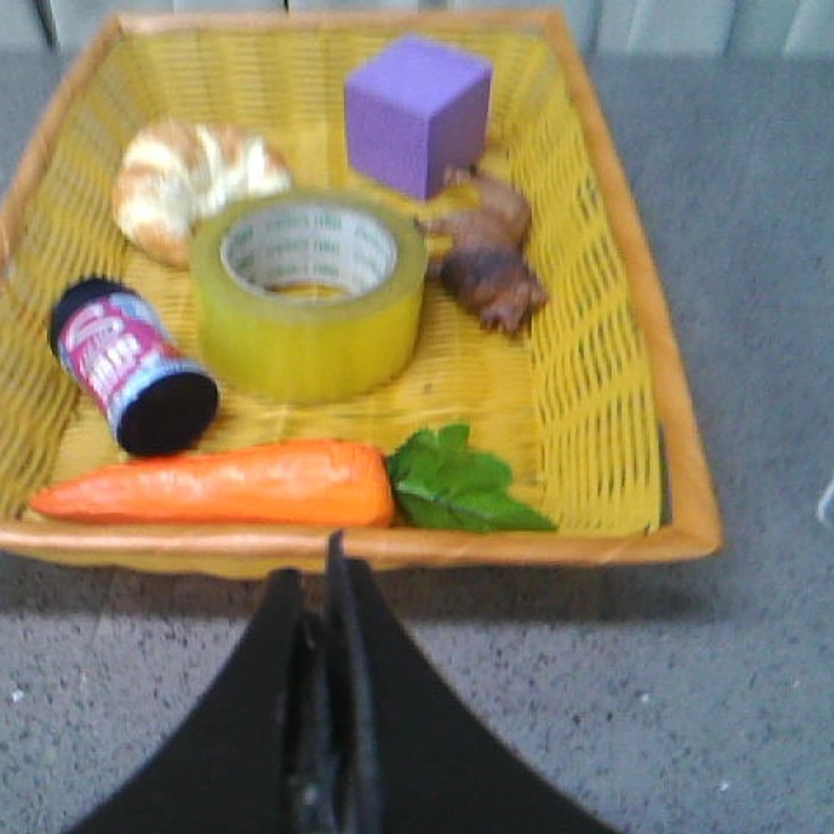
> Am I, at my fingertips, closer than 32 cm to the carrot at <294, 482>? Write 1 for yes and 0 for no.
1
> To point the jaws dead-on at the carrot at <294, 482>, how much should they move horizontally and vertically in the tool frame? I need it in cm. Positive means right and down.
-0.9, 6.8
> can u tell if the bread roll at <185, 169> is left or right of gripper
left
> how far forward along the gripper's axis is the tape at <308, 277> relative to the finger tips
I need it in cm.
34.4
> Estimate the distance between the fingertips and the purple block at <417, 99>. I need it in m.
0.392
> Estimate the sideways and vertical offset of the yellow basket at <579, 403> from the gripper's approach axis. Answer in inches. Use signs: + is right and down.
4.3, 2.2
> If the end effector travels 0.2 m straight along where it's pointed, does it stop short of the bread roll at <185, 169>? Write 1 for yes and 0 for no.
1
